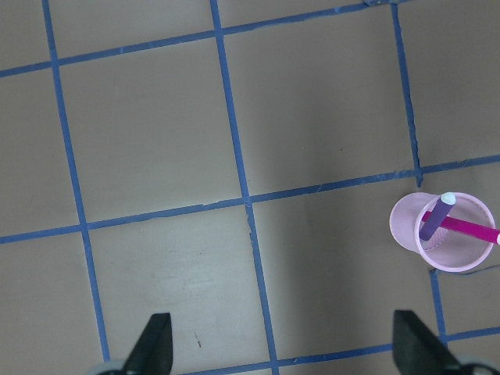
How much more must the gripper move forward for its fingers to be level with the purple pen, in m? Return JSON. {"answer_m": 0.240}
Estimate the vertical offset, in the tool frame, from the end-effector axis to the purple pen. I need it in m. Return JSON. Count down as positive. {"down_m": -0.017}
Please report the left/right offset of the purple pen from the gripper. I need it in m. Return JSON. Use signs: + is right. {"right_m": 0.198}
